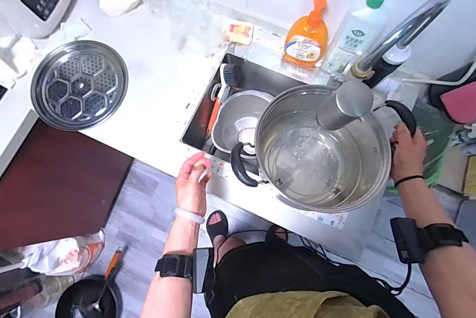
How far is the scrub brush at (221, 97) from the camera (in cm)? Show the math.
Edges: (232, 64), (207, 136)
Physical span across the view ≈ 24.4 cm
Apparent span = √((232 − 207)² + (136 − 64)²) = 76 px
Focal length ≈ 240 px
Distance = focal length × physical span ÷ apparent span = 240 × 24.4 ÷ 76 = 77.1 cm
